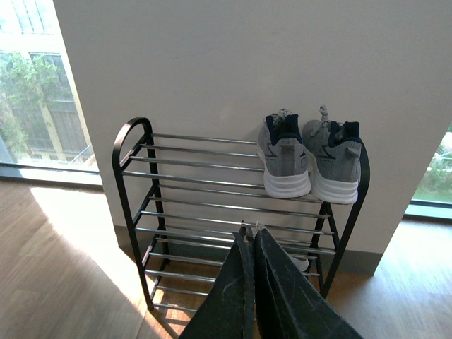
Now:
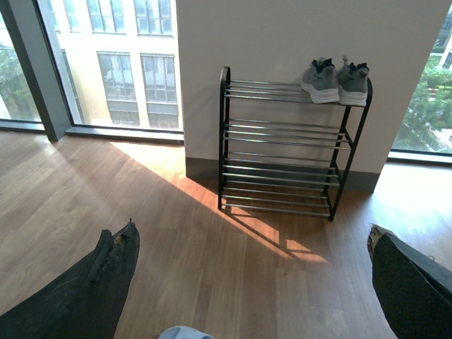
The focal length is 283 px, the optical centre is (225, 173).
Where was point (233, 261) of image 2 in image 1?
hidden
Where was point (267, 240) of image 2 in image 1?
hidden
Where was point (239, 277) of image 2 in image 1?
hidden
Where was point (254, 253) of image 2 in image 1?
hidden
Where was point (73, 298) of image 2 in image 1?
on the gripper
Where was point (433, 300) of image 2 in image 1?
on the gripper
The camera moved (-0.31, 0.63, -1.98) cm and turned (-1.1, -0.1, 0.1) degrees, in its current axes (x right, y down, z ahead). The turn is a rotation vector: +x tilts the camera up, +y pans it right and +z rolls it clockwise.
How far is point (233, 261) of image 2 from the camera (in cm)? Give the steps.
Match in image 1: hidden, so can't triangulate
Depth: about 93.7 cm
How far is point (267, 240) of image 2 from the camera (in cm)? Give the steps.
Match in image 1: hidden, so can't triangulate
Depth: about 101.5 cm
